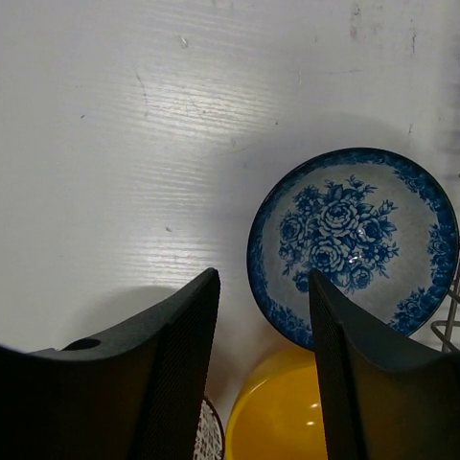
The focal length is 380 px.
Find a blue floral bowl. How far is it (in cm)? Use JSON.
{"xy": [362, 216], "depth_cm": 24.7}
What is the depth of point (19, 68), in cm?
21.9
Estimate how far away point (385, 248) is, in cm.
24.9
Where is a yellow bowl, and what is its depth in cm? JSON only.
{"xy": [275, 422], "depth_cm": 26.0}
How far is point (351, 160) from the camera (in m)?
0.201
